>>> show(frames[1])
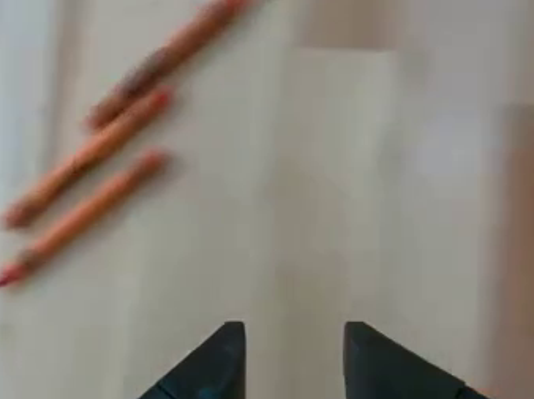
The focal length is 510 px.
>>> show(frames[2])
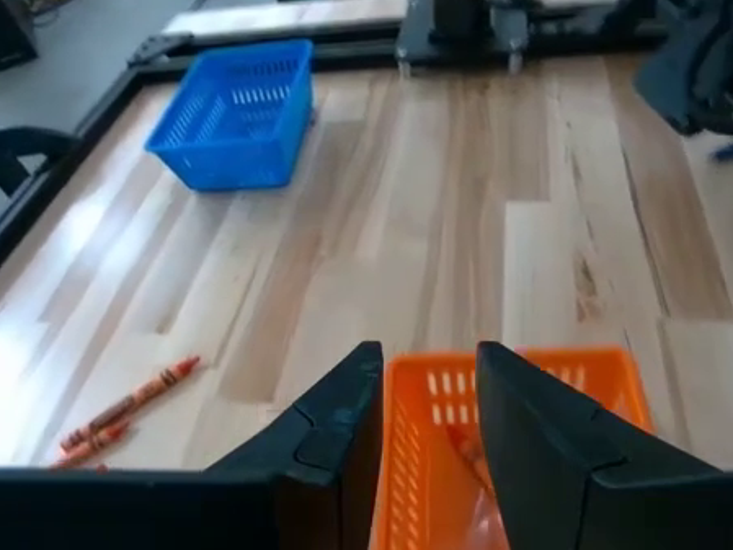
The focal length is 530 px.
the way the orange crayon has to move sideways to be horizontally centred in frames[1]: right.
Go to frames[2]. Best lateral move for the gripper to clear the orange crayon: right.
